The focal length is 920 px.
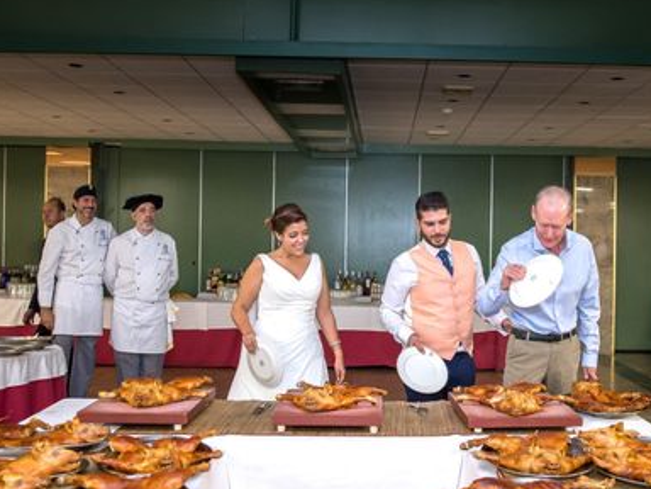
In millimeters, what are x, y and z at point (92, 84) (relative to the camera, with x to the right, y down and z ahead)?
(-1944, -1333, 7756)

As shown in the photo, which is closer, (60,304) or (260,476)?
(260,476)

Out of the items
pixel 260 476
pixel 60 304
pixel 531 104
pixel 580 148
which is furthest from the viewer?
pixel 580 148

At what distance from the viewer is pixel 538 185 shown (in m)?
12.5

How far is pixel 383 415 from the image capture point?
116 inches

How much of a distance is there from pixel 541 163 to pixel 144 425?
10380 millimetres

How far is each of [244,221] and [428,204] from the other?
29.1 feet

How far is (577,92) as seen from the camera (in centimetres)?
763

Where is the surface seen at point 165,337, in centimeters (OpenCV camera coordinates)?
(-94, 55, 540)

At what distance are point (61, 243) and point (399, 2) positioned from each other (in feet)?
8.35

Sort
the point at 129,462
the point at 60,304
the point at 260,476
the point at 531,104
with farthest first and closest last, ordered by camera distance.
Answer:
the point at 531,104 > the point at 60,304 > the point at 260,476 > the point at 129,462

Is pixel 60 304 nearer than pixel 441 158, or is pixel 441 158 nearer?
pixel 60 304

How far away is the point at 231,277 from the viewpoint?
11668 millimetres

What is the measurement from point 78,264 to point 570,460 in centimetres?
395

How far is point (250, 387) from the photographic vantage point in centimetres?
391

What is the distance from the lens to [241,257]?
12.5m

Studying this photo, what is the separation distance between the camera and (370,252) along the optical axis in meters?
12.5

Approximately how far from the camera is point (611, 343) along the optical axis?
39.2ft

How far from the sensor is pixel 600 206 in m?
12.2

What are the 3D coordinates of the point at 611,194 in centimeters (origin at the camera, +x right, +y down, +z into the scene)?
(382, -67, 1223)

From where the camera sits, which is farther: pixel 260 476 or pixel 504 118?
pixel 504 118

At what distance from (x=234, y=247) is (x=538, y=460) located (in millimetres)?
10528

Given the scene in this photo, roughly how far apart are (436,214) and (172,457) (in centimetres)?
180
